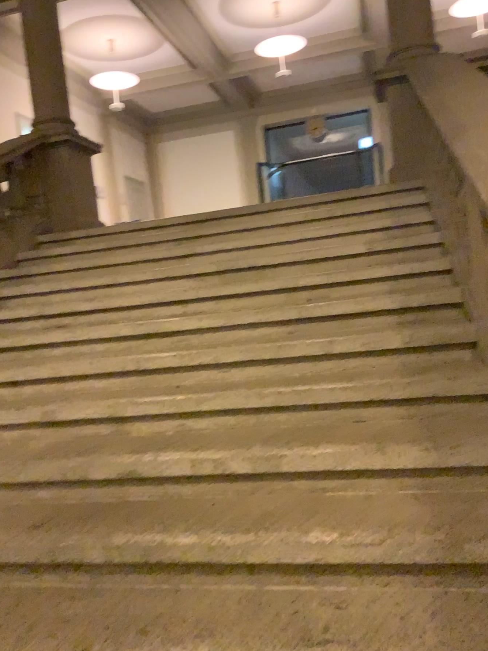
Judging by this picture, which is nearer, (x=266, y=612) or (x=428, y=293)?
(x=266, y=612)

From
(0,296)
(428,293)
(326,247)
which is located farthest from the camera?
(0,296)

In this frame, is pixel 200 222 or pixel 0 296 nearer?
pixel 0 296

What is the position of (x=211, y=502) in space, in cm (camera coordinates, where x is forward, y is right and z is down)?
(195, -11, 59)

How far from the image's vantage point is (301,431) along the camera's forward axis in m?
2.16

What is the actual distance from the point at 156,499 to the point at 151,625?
50 cm

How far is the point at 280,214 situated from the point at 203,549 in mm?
3050

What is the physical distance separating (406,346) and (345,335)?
11.5 inches

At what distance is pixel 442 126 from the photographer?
247 cm

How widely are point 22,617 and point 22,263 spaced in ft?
10.6

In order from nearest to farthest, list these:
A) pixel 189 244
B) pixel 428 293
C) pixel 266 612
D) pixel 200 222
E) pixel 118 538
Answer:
pixel 266 612, pixel 118 538, pixel 428 293, pixel 189 244, pixel 200 222

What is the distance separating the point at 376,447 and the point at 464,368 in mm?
582

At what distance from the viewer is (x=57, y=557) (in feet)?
6.08

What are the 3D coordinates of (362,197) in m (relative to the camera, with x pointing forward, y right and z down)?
(4.25, 0.86, -0.93)

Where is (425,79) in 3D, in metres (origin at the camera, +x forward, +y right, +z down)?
(3.48, 1.08, -1.46)

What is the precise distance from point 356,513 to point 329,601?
0.28 m

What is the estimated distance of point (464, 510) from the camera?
168cm

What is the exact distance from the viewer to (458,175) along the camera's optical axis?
2776 mm

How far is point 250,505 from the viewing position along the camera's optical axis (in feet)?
6.21

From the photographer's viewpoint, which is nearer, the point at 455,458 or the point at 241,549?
the point at 241,549

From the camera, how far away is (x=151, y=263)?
4009mm

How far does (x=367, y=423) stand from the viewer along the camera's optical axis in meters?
2.16

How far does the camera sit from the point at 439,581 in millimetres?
1586
